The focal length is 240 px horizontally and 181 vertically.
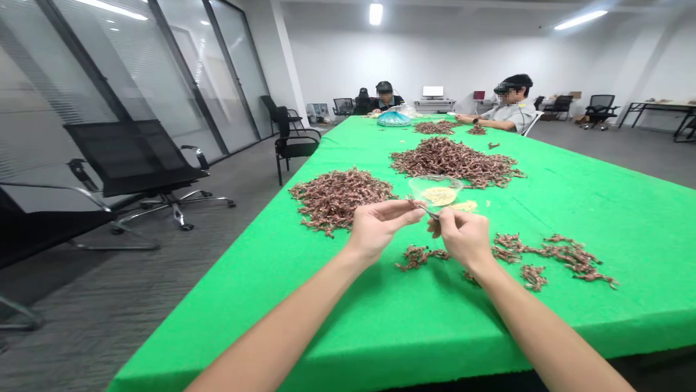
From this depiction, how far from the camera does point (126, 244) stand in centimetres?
208.6

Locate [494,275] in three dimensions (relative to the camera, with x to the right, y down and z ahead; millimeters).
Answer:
(185, 136, 278)

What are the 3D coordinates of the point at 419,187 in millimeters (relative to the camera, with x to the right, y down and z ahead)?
(203, -31, 659)

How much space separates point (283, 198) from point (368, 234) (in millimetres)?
441

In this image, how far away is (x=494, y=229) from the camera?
1.498ft

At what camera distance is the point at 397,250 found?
0.44 meters

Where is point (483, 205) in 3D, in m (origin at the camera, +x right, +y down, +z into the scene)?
(0.347, 0.032, 0.561)

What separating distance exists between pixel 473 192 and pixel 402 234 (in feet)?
0.98

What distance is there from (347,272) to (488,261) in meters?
0.18

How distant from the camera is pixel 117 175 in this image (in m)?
2.33

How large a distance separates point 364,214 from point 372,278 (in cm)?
14.3

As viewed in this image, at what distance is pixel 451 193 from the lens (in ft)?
1.96

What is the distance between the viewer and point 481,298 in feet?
1.07

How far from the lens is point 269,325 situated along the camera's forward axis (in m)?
0.28

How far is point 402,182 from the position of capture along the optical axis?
74.3cm

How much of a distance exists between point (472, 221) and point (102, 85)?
3.07 meters

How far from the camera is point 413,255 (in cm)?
41.4

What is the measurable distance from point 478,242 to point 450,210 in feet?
0.22
